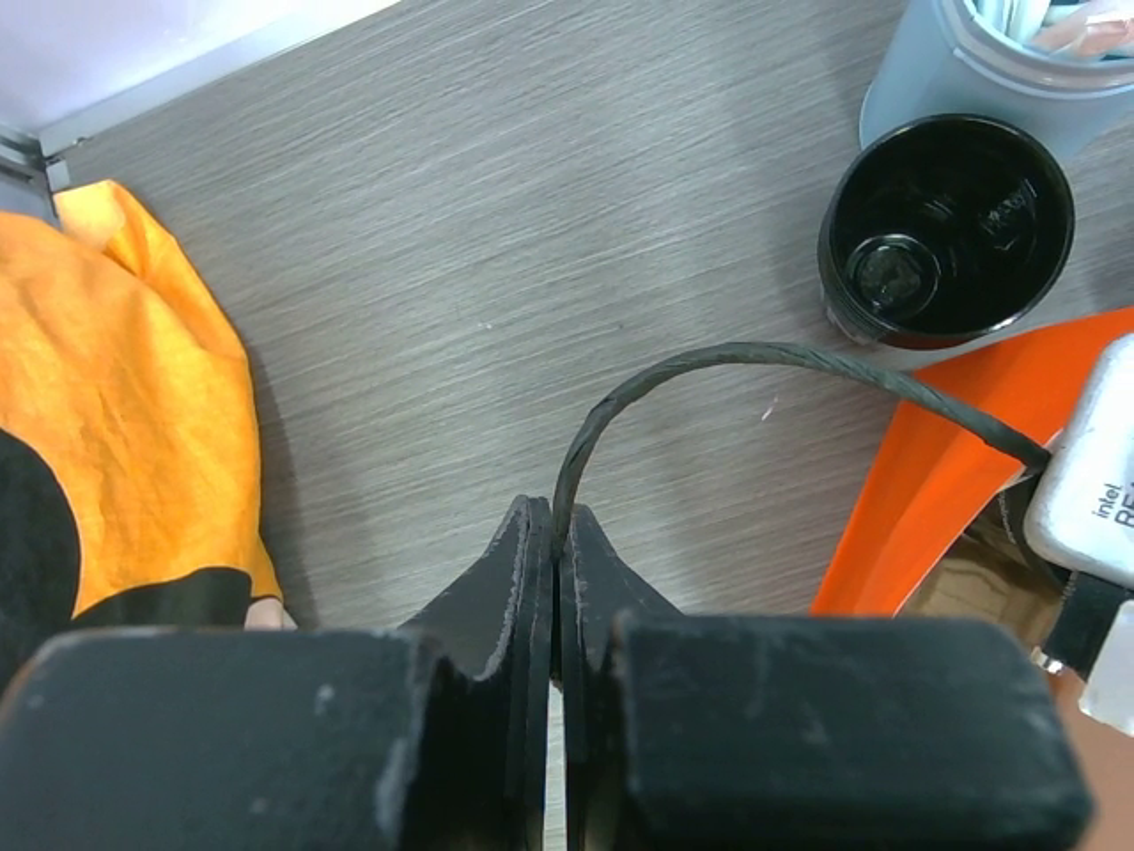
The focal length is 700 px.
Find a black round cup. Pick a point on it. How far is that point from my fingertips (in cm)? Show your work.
Where the fingertips would meet: pixel (552, 514), depth ≈ 14.9 cm
Black round cup: pixel (947, 231), depth ≈ 32.9 cm
Ahead = object depth - fingertip depth = 32.9 - 14.9 = 18.0 cm
Right of the fingertips ≈ 18.4 cm
Down from the fingertips ≈ -11.3 cm
Distance = √(ahead² + right² + down²) = √(18.0² + 18.4² + (-11.3)²) = 28.1 cm
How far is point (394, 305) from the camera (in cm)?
45.2
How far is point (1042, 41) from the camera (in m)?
0.23
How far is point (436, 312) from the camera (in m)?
0.45
